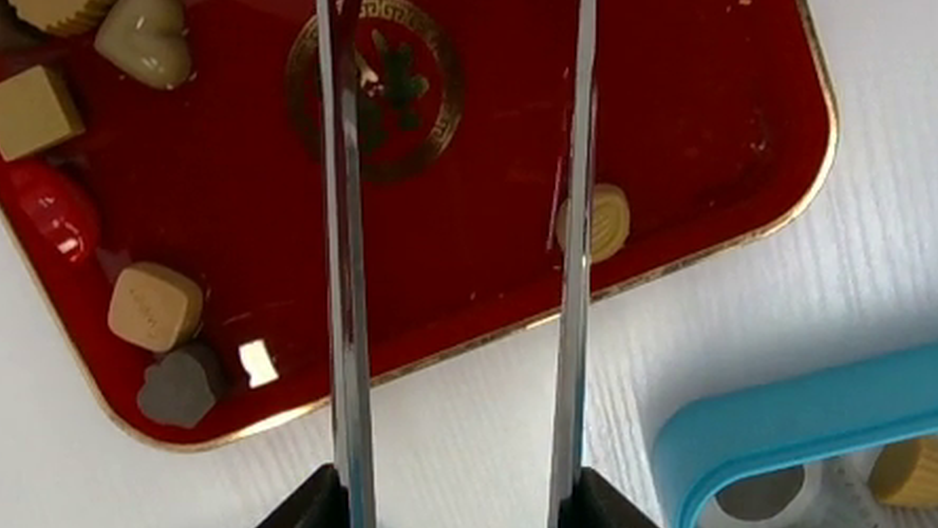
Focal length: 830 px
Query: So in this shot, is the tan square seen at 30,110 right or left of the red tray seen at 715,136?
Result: left
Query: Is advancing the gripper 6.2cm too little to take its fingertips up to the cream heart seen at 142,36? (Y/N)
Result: Y.
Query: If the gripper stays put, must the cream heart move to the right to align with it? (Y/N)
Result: Y.
